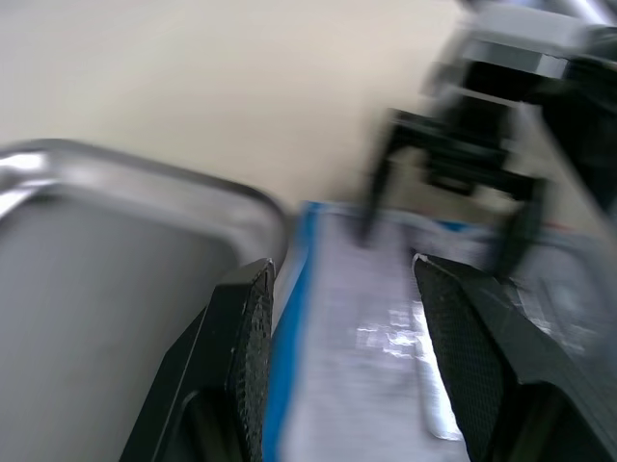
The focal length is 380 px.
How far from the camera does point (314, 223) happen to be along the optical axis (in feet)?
0.78

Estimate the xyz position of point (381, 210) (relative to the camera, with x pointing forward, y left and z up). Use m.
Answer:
(0.239, -0.045, 0.013)

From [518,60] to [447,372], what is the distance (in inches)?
6.25

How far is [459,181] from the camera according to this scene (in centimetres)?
24.4

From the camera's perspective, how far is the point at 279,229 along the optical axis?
0.776 ft

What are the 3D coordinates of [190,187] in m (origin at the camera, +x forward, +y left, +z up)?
(0.256, 0.080, 0.029)

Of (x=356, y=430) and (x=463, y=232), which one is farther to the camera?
(x=463, y=232)

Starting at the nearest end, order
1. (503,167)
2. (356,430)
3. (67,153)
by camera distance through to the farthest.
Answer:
(356,430) → (503,167) → (67,153)

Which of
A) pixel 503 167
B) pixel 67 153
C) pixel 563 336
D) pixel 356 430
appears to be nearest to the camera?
pixel 356 430

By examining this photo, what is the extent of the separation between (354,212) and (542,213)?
10.7 cm

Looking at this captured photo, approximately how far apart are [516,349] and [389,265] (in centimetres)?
15.6

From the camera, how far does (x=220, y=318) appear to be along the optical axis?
2.67 inches

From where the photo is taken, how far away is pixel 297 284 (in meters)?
0.21

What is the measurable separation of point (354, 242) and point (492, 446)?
168 millimetres

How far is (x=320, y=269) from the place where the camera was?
0.22 m

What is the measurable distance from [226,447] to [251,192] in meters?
0.20

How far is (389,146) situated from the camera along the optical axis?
0.23m

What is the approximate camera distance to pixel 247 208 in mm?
245

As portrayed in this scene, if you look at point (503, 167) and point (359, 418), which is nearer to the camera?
point (359, 418)

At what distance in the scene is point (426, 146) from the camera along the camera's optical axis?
0.23 metres

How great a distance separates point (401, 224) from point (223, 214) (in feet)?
0.37

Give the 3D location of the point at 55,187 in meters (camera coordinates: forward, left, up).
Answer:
(0.247, 0.167, 0.028)

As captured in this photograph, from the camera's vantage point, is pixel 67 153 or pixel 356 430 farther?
pixel 67 153
